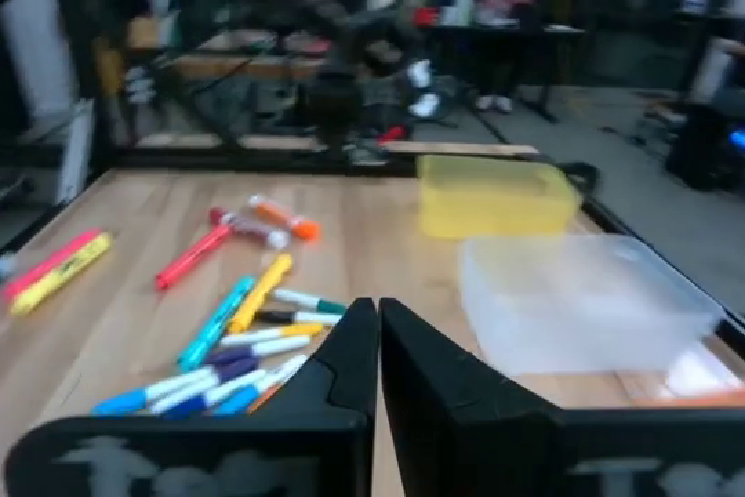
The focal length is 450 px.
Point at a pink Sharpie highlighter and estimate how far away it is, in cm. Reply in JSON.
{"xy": [21, 283], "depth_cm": 42.5}
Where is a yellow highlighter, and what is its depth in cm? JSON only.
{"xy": [242, 319], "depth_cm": 40.0}
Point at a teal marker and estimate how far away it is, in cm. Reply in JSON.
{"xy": [193, 356], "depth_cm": 35.7}
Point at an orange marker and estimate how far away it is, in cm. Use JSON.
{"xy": [304, 227], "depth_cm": 54.9}
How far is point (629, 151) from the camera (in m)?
3.61
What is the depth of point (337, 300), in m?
0.45
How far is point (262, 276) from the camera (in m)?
0.48
